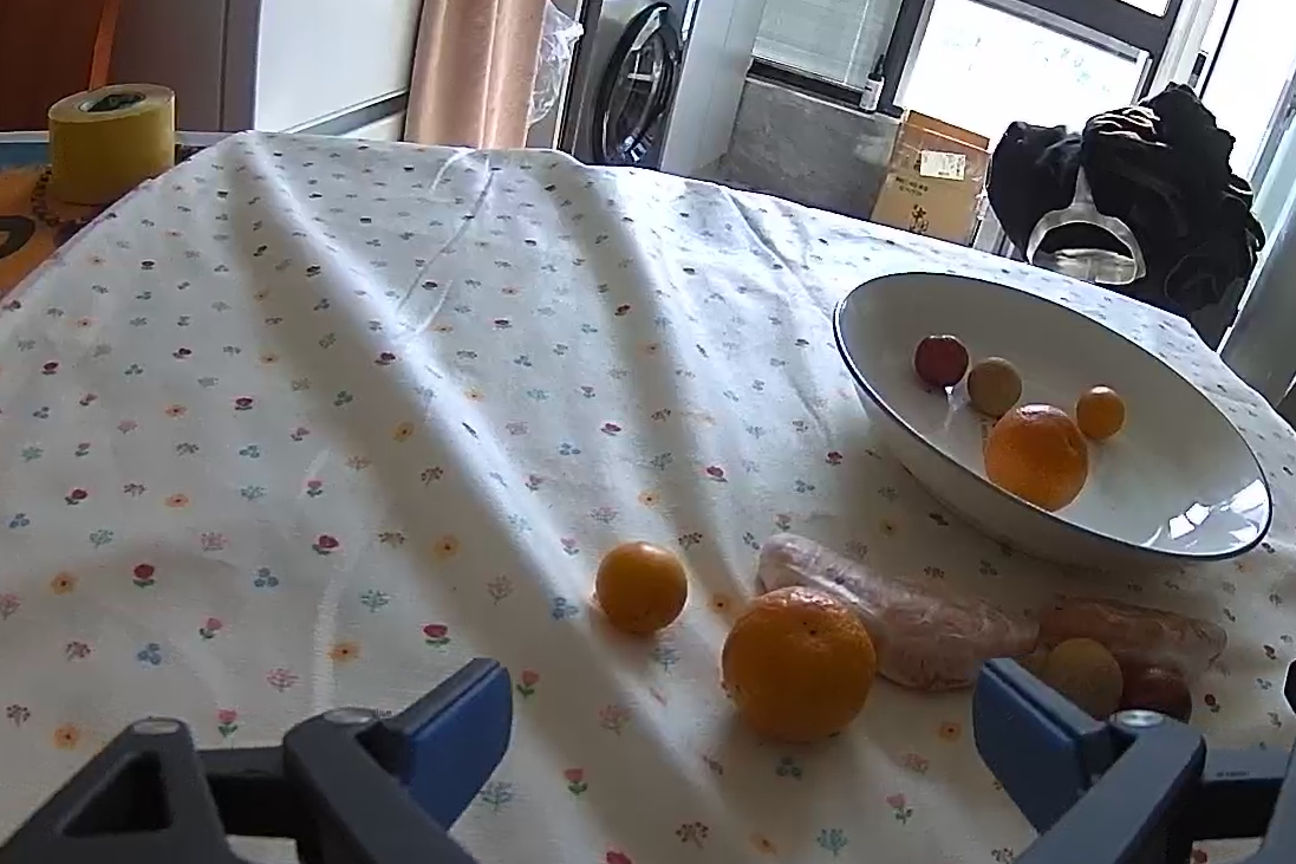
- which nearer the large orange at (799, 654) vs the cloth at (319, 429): large orange
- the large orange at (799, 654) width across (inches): 1.5
